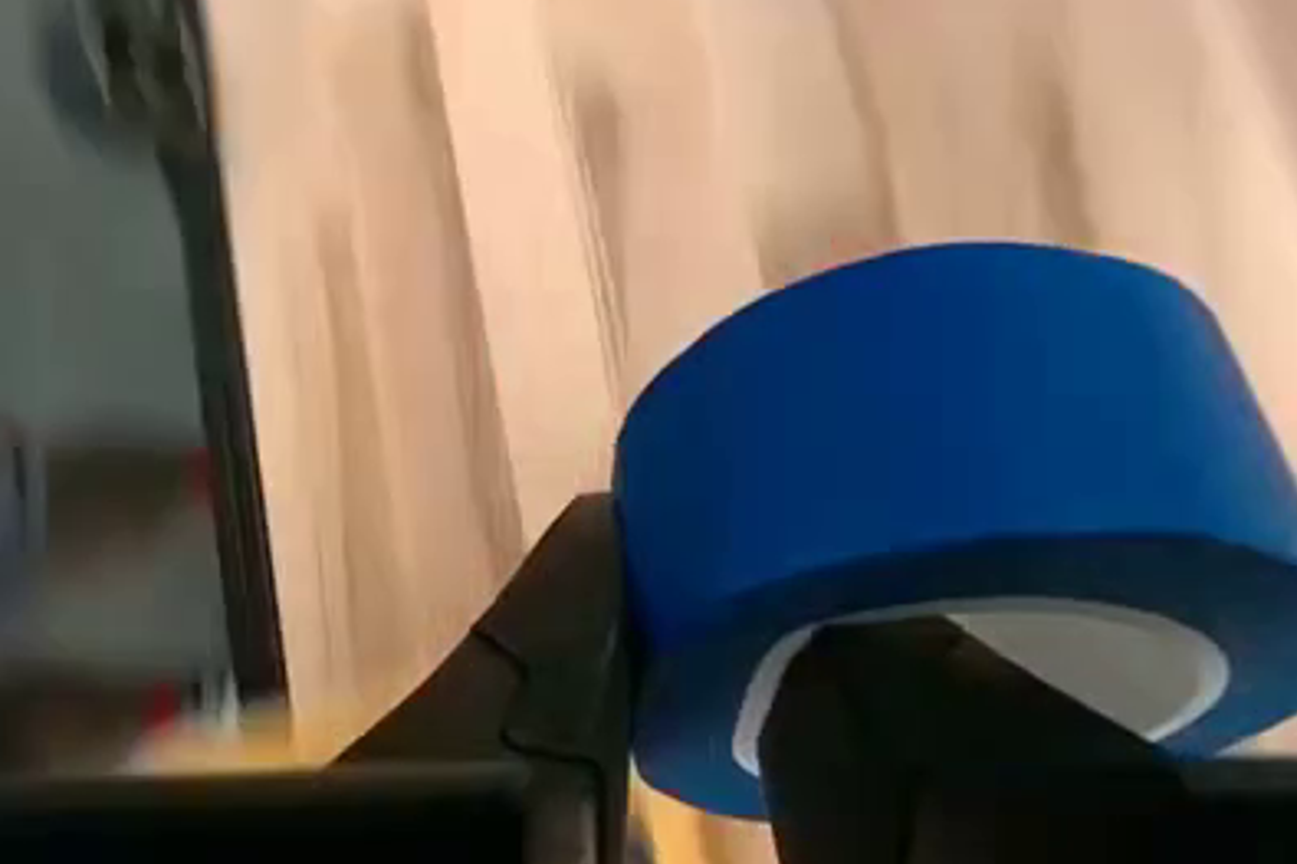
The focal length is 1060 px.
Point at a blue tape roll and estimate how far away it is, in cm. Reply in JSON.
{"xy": [957, 435], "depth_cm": 7.7}
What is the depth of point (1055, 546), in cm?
7.4
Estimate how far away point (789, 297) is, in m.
0.087
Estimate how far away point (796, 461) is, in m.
0.080
